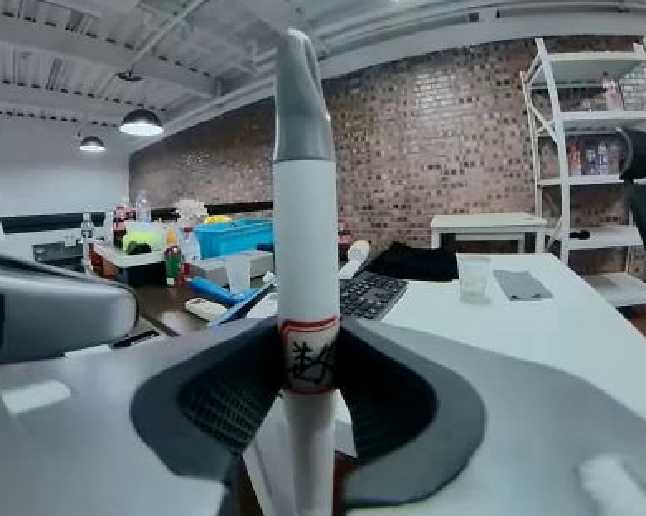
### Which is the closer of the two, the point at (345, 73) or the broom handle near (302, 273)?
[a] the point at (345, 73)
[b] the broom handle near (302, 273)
[b]

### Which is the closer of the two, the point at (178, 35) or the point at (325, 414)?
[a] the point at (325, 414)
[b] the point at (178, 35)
[a]

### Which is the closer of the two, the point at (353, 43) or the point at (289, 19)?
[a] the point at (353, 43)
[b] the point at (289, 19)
[b]

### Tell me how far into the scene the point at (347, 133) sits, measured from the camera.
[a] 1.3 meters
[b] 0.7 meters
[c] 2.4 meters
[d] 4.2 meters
[c]

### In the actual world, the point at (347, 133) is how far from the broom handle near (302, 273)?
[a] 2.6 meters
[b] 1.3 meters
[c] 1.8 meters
[a]

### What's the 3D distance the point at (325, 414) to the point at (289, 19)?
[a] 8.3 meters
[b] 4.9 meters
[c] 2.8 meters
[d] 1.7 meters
[c]

